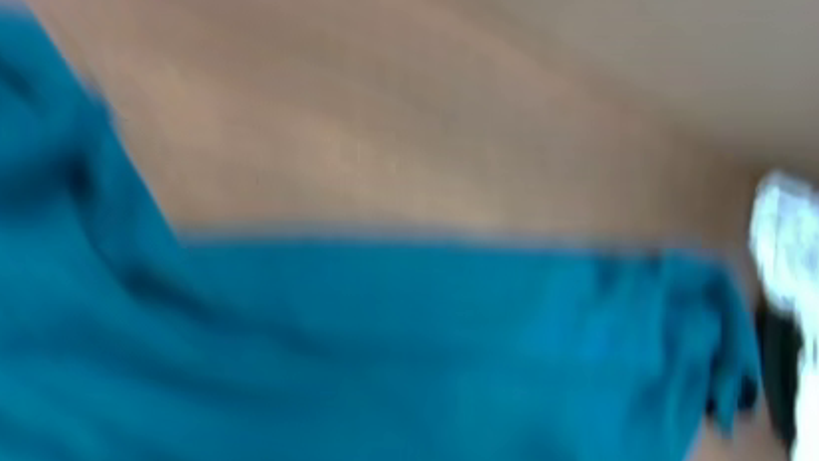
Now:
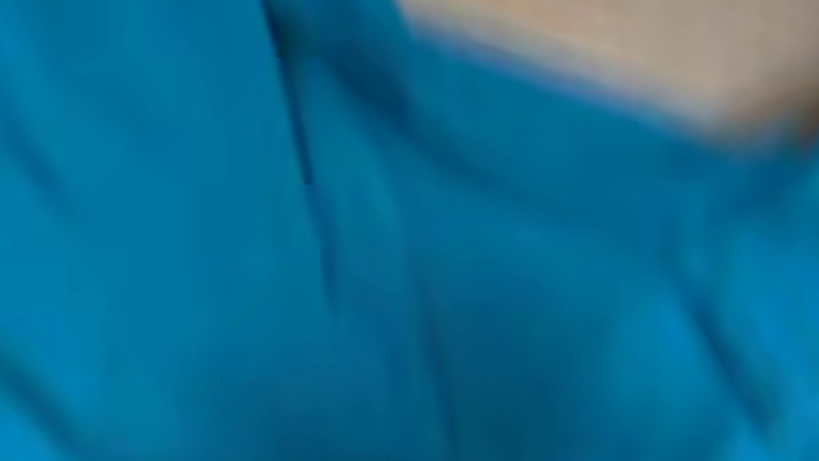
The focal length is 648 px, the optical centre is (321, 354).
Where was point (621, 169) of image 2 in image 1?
[500, 282]
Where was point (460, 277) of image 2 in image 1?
[401, 353]
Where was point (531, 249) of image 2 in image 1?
[449, 334]
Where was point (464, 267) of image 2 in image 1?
[403, 345]
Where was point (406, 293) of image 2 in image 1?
[364, 364]
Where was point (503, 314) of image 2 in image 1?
[435, 384]
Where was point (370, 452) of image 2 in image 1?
out of view
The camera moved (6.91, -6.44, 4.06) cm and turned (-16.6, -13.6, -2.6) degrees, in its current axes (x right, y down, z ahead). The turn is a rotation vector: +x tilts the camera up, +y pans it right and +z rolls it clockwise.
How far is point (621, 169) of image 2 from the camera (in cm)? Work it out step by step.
Match in image 1: (500, 282)
Lens distortion: small
Corrected for the turn = (500, 282) rotated by (16.6, 13.6, 2.6) degrees = (714, 73)
Shift in y = 73 − 169 = -96 px
Pixels from centre = 73 − 354 = -281 px
Depth = (focal length × move down − pixels from centre × move ahead) ÷ shift = (648 × (-6.44) − (-281) × 4.06) ÷ (-96) = (-4173.12 − (-1140.86)) ÷ (-96) = -3032.26 ÷ (-96) = 31.6 cm
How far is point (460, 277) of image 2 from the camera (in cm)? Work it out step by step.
Match in image 1: (401, 353)
Lens distortion: small
Corrected for the turn = (401, 353) rotated by (16.6, 13.6, 2.6) degrees = (578, 161)
Shift in x = 578 − 460 = 118 px
Pixels from centre = 578 − 321 = 257 px
Depth = (focal length × move right − pixels from centre × move ahead) ÷ shift = (648 × 6.91 − 257 × 4.06) ÷ 118 = (4477.68 − 1043.42) ÷ 118 = 3434.26 ÷ 118 = 29.1 cm
